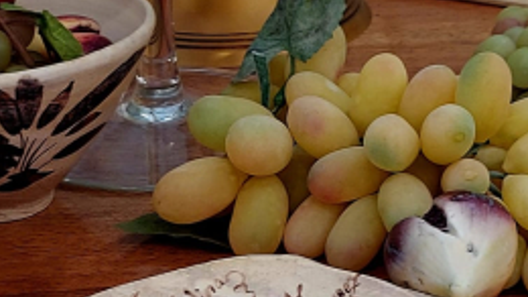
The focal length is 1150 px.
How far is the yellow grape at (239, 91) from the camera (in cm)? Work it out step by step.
Endpoints: (223, 89), (260, 99)
Actual span ≈ 2.1 cm
Apparent span = √((260 − 223)² + (99 − 89)²) = 38 px
Distance = focal length × actual span ÷ apparent span = 1150 × 2.1 ÷ 38 = 63.6 cm
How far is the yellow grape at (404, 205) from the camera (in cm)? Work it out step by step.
Endpoints: (377, 210), (427, 187)
Actual span ≈ 2.5 cm
Apparent span = √((427 − 377)² + (210 − 187)²) = 55 px
Distance = focal length × actual span ÷ apparent span = 1150 × 2.5 ÷ 55 = 52.3 cm
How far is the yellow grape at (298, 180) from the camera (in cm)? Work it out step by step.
Endpoints: (299, 148), (289, 212)
Actual span ≈ 3.3 cm
Apparent span = √((299 − 289)² + (212 − 148)²) = 65 px
Distance = focal length × actual span ÷ apparent span = 1150 × 3.3 ÷ 65 = 58.4 cm
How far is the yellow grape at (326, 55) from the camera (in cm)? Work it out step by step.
Endpoints: (296, 72), (343, 30)
Actual span ≈ 3.4 cm
Apparent span = √((343 − 296)² + (72 − 30)²) = 63 px
Distance = focal length × actual span ÷ apparent span = 1150 × 3.4 ÷ 63 = 62.1 cm
